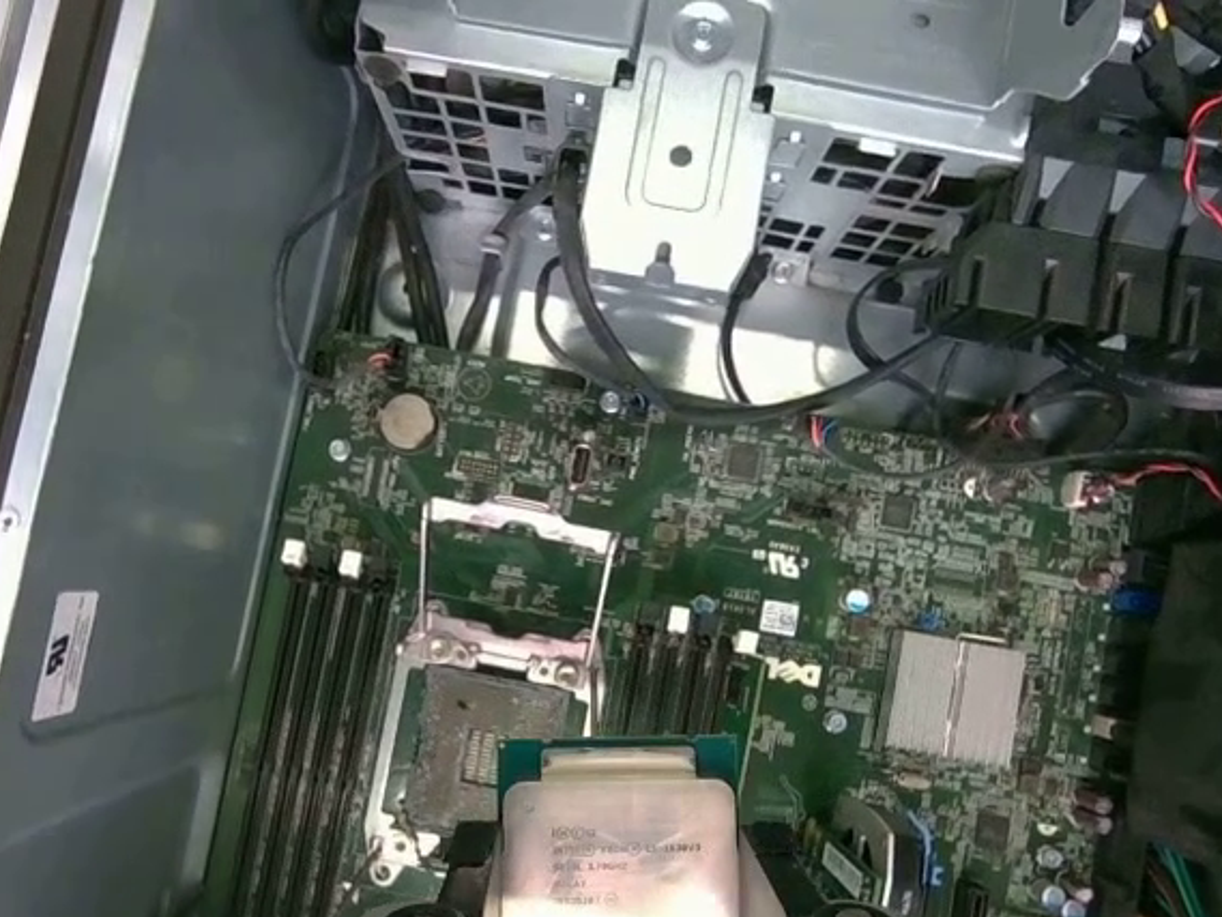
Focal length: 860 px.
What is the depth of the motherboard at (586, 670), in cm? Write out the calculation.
Actual span ≈ 30.2 cm
Endpoints: (258, 627), (1092, 738)
Apparent span = √((1092 − 258)² + (738 − 627)²) = 841 px
Distance = focal length × actual span / apparent span = 860 × 30.2 / 841 = 30.9 cm
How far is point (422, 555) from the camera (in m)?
0.31
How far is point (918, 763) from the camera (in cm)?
30.1
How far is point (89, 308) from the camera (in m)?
0.17
